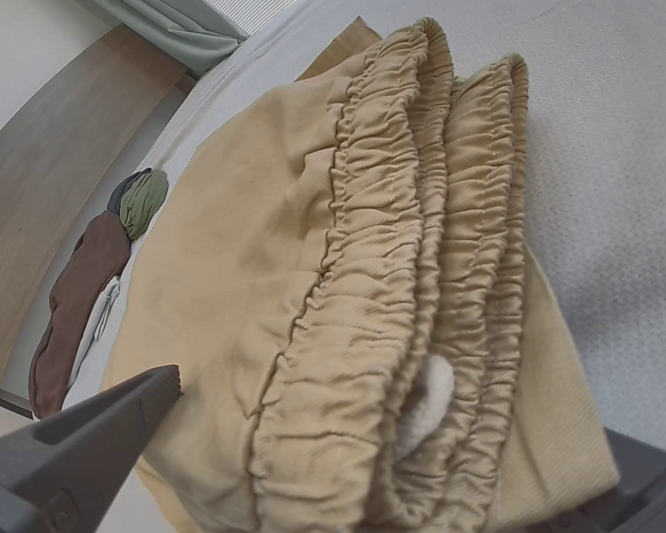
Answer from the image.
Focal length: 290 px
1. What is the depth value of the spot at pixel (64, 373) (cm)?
Roughly 30.6 cm.
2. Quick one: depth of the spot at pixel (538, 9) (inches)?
Roughly 3.7 in.
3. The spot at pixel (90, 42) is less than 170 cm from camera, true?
Yes.
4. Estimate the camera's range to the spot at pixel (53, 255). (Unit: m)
Roughly 0.652 m.
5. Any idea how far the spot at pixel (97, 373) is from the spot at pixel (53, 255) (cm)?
Roughly 71.5 cm.
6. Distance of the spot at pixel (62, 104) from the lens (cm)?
Roughly 66.3 cm.
